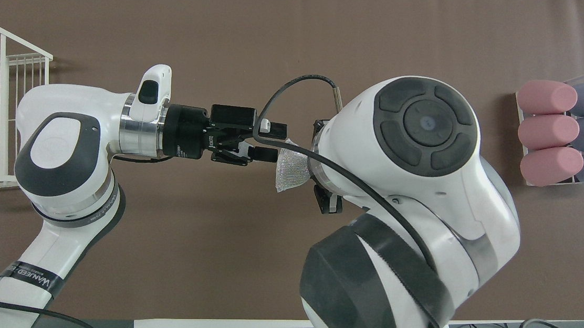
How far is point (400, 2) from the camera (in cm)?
89.3
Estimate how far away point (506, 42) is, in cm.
88.5
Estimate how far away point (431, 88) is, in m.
0.24
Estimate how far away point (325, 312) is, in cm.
24.4
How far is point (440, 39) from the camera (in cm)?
88.6
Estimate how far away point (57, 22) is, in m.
0.89
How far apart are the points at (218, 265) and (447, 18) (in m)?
0.81
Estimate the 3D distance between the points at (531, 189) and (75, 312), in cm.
108.4
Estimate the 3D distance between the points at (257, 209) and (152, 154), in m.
0.40
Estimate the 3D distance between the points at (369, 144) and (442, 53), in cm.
74.7
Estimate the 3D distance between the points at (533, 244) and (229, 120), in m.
0.79
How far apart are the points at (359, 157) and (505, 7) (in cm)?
86.7
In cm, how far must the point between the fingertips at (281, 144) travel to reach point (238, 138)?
7.6
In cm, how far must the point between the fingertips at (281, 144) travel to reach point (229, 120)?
10.4
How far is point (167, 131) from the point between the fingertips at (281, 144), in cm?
16.0
